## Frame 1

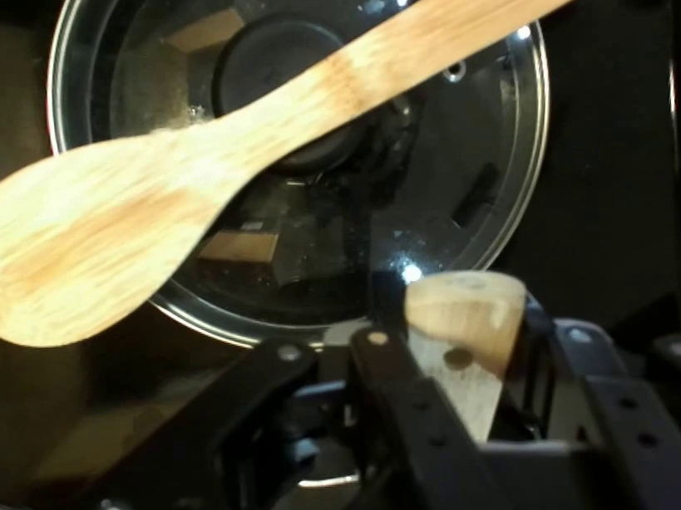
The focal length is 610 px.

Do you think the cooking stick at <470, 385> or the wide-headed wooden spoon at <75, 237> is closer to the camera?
The cooking stick
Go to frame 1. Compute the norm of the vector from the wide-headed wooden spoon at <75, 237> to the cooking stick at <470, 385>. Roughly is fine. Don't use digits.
Fourteen centimetres
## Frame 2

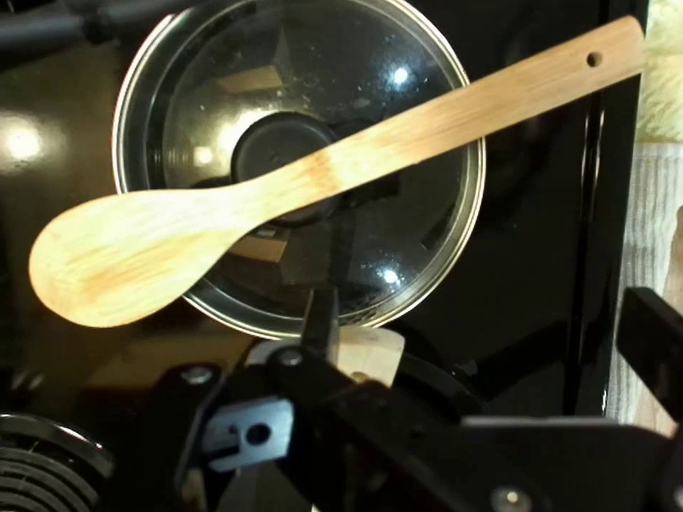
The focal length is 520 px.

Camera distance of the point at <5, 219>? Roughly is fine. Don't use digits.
Thirty-six centimetres
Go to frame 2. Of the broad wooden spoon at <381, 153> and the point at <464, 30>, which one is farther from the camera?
The point at <464, 30>
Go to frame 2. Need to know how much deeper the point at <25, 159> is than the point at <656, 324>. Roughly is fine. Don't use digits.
Twenty-two centimetres
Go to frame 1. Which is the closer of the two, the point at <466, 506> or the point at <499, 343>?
The point at <466, 506>
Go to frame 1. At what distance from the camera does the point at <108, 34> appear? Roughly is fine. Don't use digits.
Twenty-seven centimetres
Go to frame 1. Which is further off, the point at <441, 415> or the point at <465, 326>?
The point at <465, 326>
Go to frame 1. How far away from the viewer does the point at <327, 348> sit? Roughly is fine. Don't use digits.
Thirteen centimetres
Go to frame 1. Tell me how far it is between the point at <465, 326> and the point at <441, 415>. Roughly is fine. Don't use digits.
Five centimetres
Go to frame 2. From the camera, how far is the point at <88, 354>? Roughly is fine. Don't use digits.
Thirty-eight centimetres
